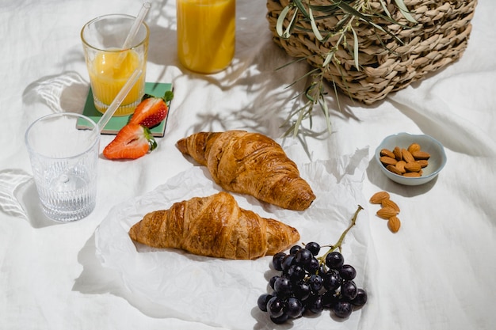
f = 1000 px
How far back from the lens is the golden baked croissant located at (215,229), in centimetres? 96.1 centimetres
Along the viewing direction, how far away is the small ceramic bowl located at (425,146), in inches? 42.7 inches
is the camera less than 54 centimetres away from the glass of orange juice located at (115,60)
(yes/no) no
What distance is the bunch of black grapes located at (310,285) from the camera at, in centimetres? 91.8 centimetres
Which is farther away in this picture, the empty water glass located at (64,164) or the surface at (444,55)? the surface at (444,55)
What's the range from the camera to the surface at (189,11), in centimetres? 113.7 centimetres
